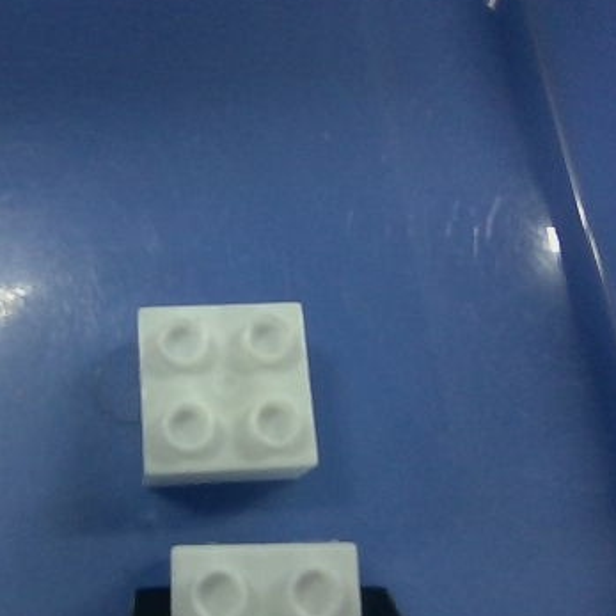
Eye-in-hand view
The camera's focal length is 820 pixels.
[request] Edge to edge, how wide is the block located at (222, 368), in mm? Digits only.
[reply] 32
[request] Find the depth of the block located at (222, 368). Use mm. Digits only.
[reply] 154
